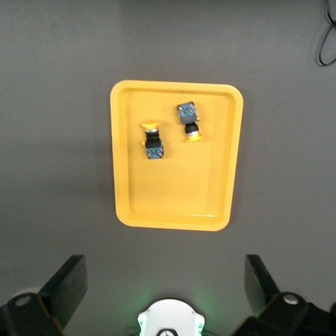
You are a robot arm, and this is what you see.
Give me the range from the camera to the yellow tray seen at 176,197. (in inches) 25.5 in.
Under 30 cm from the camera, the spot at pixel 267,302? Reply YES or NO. YES.
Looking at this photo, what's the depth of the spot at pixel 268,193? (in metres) 0.627 m.
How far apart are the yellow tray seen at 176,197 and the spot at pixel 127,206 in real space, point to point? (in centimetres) 12.0 cm.
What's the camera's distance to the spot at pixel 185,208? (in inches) 25.9 in.
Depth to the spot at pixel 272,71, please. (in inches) 21.1 in.
